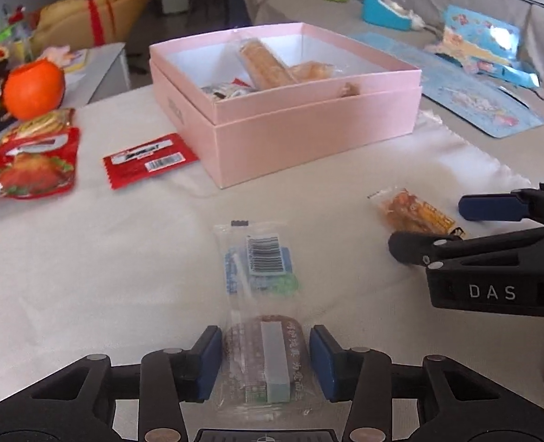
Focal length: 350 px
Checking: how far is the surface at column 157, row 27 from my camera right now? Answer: 294.2 cm
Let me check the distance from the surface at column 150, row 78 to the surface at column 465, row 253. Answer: 208.1 cm
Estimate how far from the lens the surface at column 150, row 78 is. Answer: 185.2 cm
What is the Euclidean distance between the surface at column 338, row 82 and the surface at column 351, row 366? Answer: 20.6 cm
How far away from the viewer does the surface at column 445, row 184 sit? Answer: 25.4 cm
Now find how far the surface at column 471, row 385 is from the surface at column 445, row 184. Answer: 21.4 cm
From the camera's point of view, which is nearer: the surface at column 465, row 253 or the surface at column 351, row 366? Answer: the surface at column 351, row 366
